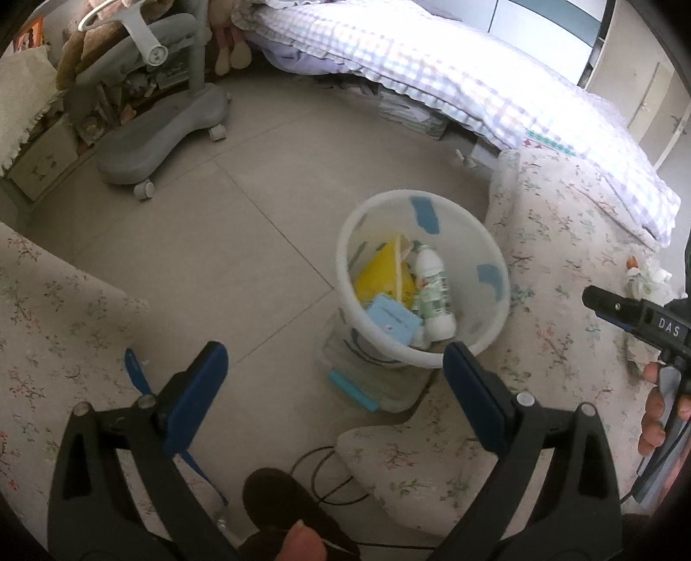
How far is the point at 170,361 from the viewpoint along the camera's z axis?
0.45 metres

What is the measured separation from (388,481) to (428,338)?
170 millimetres

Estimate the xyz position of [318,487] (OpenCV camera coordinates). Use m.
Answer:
(-0.030, 0.391, 0.362)

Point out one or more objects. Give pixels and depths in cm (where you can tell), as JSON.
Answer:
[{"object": "white trash bin", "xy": [492, 328], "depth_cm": 21.3}, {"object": "shoe", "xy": [281, 501]}, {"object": "checked quilt", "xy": [454, 74], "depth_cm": 44.0}, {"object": "cable", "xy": [314, 475]}, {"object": "yellow wrapper", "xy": [376, 278], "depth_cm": 32.2}, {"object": "green label", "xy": [434, 298], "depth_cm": 29.3}]

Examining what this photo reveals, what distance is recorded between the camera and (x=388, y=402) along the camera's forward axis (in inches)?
13.35

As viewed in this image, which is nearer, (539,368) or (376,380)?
(539,368)

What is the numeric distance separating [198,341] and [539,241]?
59.6 cm

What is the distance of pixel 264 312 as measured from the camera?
51.7cm

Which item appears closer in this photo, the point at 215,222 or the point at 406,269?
the point at 406,269

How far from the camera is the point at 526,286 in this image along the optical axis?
22.7 cm

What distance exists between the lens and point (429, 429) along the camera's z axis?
272 mm

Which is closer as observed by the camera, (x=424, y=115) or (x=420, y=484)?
(x=420, y=484)

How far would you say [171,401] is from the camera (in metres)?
0.06

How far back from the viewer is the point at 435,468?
201 mm

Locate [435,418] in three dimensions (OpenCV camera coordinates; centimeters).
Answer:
(12.6, 18.3, 27.9)

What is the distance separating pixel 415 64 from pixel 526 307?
0.62 meters

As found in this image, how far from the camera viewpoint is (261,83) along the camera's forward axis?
3.295ft

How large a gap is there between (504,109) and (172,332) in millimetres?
861
